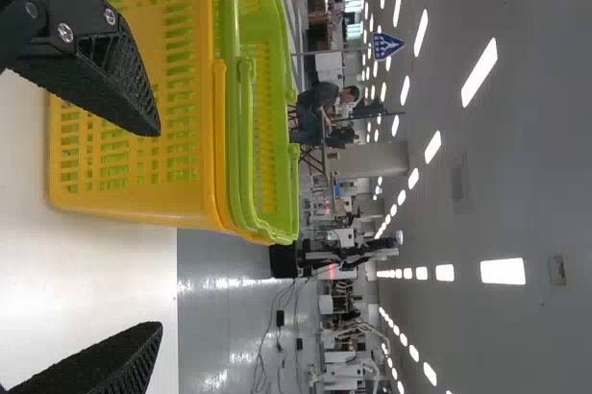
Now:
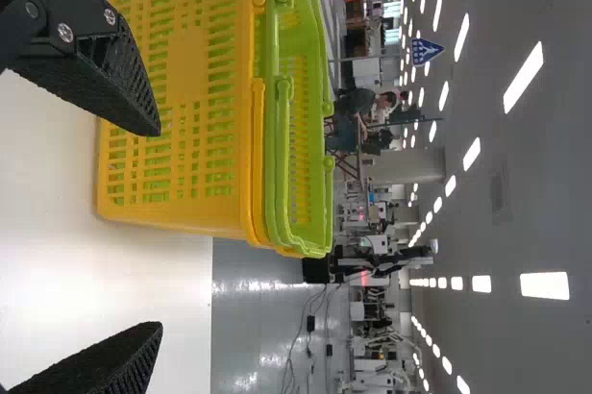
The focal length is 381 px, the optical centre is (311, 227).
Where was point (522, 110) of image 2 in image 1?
[479, 103]
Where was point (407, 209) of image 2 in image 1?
[373, 202]
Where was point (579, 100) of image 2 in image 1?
[530, 94]
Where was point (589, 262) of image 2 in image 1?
[543, 248]
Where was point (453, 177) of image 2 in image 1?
[415, 169]
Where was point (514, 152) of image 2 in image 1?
[473, 144]
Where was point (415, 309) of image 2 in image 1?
[382, 301]
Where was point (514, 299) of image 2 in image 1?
[475, 286]
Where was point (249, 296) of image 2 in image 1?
[217, 293]
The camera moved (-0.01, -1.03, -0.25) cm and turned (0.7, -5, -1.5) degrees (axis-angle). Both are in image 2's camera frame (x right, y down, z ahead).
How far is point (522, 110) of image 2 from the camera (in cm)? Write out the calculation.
Same point in image 1: (479, 103)
Lens distortion: small
With the camera's turn undone = (479, 103) rotated by (-0.7, 5, 1.5) degrees = (523, 108)
Shift in y = 108 - 110 = -2 px, too small to triangulate
Estimated depth ~ 444.3 cm
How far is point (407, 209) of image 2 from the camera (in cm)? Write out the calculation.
Same point in image 1: (373, 202)
Lens distortion: small
With the camera's turn undone = (373, 202) rotated by (-0.7, 5, 1.5) degrees = (408, 208)
Shift in x = 408 - 407 = 1 px, too small to triangulate
Estimated depth ~ 776.4 cm
